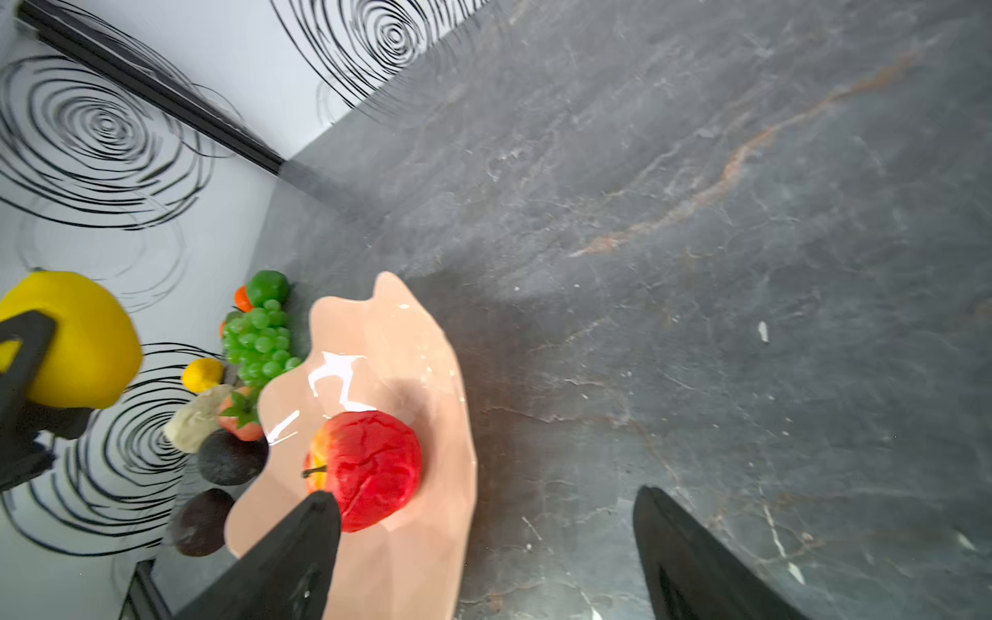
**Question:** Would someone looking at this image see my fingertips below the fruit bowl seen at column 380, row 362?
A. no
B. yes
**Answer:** B

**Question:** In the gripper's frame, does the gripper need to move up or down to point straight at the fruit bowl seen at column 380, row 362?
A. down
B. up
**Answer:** A

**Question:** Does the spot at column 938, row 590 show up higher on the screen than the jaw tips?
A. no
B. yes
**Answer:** A

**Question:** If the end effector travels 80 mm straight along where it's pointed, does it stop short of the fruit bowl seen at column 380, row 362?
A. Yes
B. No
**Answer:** A

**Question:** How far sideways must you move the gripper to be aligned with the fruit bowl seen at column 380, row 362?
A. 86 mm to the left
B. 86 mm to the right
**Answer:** A

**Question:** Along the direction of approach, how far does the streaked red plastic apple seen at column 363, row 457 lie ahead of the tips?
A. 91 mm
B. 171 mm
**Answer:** A

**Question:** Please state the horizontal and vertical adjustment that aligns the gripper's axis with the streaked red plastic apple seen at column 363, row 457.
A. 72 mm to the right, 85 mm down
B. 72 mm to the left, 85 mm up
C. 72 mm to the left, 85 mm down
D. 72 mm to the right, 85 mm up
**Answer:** C

